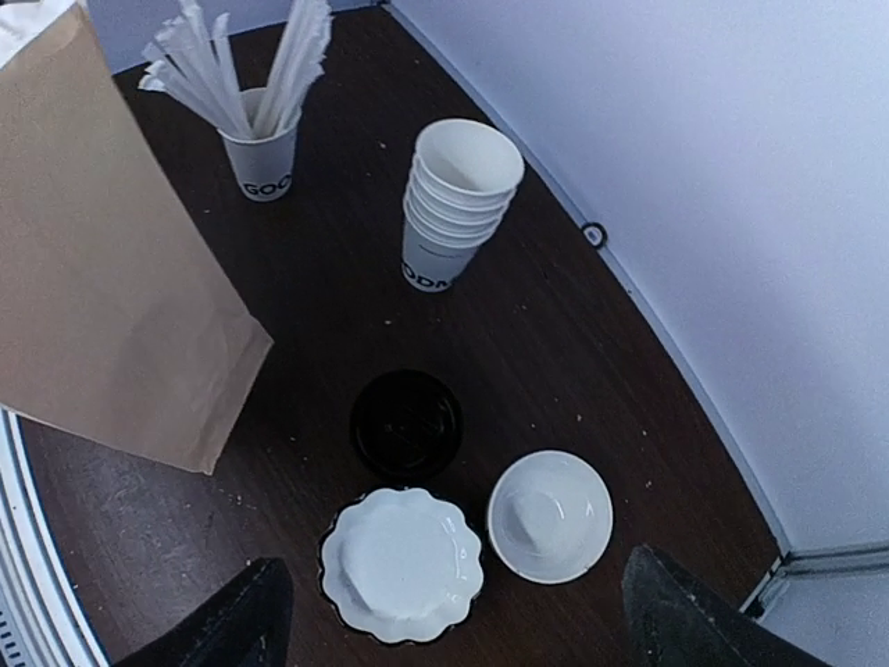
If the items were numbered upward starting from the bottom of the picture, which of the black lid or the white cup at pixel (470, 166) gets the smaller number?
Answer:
the black lid
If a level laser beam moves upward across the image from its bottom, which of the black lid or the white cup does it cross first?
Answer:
the black lid
